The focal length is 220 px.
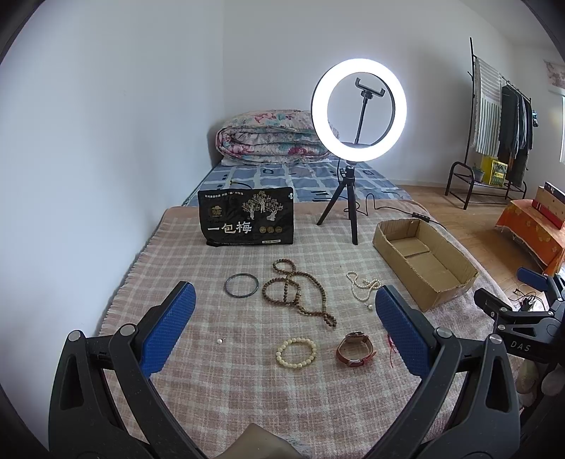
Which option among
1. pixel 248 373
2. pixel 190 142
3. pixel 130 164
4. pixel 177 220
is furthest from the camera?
pixel 190 142

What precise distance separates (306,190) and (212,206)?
0.499 meters

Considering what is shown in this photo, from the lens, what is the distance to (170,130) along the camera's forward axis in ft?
2.208

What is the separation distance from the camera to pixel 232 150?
121.2 centimetres

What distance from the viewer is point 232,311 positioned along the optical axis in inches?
14.54

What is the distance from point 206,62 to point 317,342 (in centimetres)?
138.7

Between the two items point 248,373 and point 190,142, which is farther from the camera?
point 190,142

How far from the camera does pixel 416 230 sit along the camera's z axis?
0.551m

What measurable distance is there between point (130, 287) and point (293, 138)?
44.85 inches

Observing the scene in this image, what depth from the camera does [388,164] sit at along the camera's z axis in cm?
184.3

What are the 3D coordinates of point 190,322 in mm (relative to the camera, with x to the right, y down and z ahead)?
(-168, 182, 342)

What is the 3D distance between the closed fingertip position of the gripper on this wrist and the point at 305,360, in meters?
0.242

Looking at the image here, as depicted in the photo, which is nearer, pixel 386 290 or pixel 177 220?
pixel 386 290

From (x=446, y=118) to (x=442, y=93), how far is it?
271 mm

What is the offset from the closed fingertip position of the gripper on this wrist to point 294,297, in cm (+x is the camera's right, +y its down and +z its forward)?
(2.2, 11.1, 27.4)

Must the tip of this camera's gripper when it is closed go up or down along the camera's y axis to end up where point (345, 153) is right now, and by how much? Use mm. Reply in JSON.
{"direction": "up", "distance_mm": 199}

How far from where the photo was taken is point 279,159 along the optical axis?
129.2cm

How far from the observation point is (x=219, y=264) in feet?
1.594

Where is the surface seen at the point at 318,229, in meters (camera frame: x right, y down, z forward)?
(0.101, 0.020, 0.619)

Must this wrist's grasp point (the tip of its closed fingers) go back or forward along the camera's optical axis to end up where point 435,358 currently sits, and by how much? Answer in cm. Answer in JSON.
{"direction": "back", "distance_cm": 7.9}

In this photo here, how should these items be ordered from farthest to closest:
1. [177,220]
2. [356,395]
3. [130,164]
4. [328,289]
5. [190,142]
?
1. [190,142]
2. [177,220]
3. [130,164]
4. [328,289]
5. [356,395]

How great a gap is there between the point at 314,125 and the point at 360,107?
149.9 cm

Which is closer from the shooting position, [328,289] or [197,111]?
[328,289]

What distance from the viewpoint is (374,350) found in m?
0.290

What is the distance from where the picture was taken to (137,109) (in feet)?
1.468

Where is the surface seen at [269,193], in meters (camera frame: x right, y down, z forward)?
(-0.031, -0.068, 0.507)

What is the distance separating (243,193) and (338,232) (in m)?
0.288
